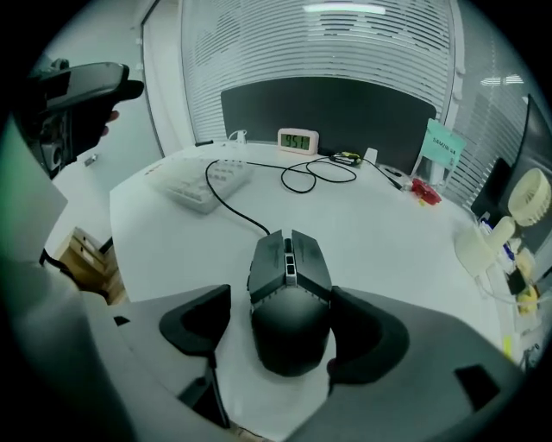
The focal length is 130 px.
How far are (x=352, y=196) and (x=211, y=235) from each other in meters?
0.259

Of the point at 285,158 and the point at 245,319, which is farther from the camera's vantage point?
the point at 285,158

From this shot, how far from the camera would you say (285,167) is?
338 millimetres

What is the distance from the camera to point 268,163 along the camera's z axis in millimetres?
361

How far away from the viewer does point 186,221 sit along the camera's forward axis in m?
0.192

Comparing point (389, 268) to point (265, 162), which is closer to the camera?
point (389, 268)

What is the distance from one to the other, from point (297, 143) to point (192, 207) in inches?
14.83

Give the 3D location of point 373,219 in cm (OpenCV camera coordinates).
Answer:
(16.2, -0.2, 19.1)

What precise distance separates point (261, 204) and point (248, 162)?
21.7cm

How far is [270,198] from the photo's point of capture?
23.4cm

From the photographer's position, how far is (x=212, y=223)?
0.619 ft

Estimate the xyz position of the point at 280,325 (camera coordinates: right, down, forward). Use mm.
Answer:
(2, 70, 74)

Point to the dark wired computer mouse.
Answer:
(290, 298)

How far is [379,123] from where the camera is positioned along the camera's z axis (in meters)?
0.277

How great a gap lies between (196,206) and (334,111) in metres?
0.467

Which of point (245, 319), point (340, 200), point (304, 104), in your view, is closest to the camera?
point (245, 319)

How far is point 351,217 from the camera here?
7.65 inches

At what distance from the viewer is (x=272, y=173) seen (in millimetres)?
307
